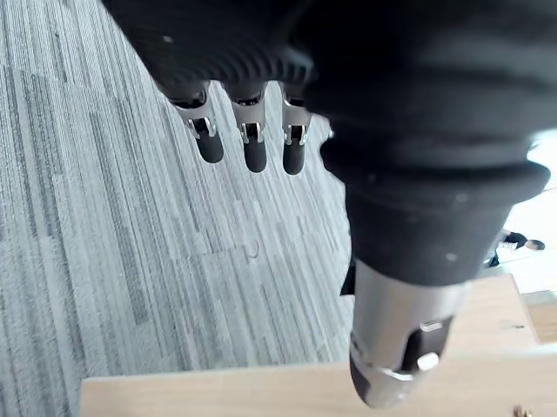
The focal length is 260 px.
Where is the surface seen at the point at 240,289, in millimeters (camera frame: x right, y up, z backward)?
(-153, -245, -884)

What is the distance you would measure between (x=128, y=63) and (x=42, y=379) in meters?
0.841

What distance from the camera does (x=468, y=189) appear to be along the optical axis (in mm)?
44

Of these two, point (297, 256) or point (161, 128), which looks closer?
point (161, 128)

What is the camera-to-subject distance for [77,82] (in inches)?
26.06

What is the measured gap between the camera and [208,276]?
79.3 centimetres

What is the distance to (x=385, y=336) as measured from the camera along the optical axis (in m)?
0.064

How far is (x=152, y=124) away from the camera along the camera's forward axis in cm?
81.3

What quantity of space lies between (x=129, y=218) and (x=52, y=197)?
153mm

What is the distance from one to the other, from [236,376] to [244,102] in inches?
9.34

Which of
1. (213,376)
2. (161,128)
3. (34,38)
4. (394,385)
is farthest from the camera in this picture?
(161,128)

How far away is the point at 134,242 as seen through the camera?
25.44 inches

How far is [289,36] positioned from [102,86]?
2.919 feet

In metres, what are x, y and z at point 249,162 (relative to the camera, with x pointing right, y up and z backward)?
(-0.026, 0.038, -0.184)

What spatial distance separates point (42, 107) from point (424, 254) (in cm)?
81.3

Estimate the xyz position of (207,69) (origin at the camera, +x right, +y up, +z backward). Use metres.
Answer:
(-0.020, 0.038, -0.068)

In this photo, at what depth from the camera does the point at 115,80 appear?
757 mm

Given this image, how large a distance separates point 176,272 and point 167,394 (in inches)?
17.73

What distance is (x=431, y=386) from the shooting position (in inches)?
6.19

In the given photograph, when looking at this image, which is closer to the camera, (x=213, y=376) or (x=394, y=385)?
(x=394, y=385)

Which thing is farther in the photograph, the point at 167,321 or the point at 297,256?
the point at 297,256

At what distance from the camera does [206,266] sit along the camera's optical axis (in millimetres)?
799

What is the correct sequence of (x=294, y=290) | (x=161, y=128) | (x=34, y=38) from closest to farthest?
(x=34, y=38), (x=161, y=128), (x=294, y=290)
